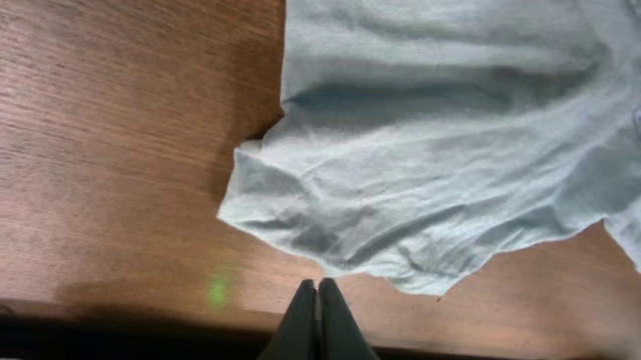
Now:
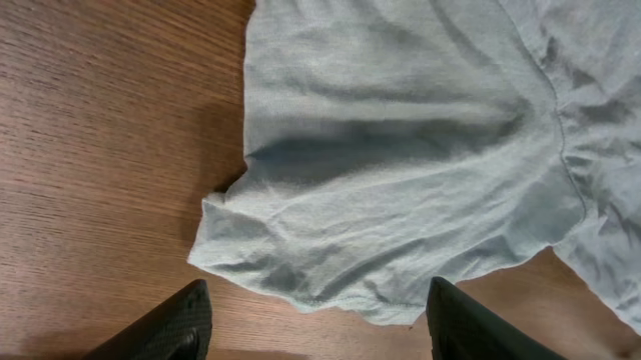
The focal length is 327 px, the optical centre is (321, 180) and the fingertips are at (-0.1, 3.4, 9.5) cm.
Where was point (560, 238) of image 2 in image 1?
[622, 208]
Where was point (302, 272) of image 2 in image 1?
[333, 234]
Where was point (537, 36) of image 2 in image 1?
out of view
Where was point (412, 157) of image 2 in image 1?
[467, 107]
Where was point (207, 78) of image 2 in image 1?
[245, 8]
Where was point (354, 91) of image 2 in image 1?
[407, 28]
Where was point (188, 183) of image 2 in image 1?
[220, 131]
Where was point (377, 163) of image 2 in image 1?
[428, 112]
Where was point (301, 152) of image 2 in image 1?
[343, 99]
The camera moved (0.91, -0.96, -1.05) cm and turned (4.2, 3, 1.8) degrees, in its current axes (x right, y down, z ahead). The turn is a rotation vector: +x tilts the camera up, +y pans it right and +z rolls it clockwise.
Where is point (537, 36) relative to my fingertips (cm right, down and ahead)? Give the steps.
Same point in image 1: out of view, so can't triangulate
Depth ≈ 12.3 cm
Right of the camera = (x - centre x) · depth / focal length = (537 - 321) · 12.3 / 327 = 8.1 cm
Down from the camera = (y - centre y) · depth / focal length = (36 - 180) · 12.3 / 327 = -5.4 cm
From the fingertips = (right, down, depth) - fingertips = (8.1, -5.4, 12.3) - (-0.1, 3.4, 9.5) = (8.2, -8.8, 2.8) cm
If I closed now, would that point be between the fingertips? no
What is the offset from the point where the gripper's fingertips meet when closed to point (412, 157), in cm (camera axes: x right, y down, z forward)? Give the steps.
Same point in image 1: (467, 107)
Lens distortion: small
With the camera's turn undone = (467, 107) rotated by (-4.2, -3, -1.8) degrees = (443, 129)
Parallax in x = 443 - 412 = 31 px
Pixels from centre = 443 - 321 = 122 px
Depth = (focal length · move right - pixels from centre · move ahead) / parallax = (327 · 0.91 - 122 · (-1.05)) / 31 = (297.57 - (-128.1)) / 31 = 425.67 / 31 = 13.7 cm
Right of the camera = (x - centre x) · depth / focal length = (412 - 321) · 13.7 / 327 = 3.8 cm
Down from the camera = (y - centre y) · depth / focal length = (157 - 180) · 13.7 / 327 = -1.0 cm
From the fingertips = (right, down, depth) - fingertips = (3.8, -1.0, 13.7) - (-0.1, 3.4, 9.5) = (3.9, -4.4, 4.2) cm
If I closed now, would that point be between the fingertips? no
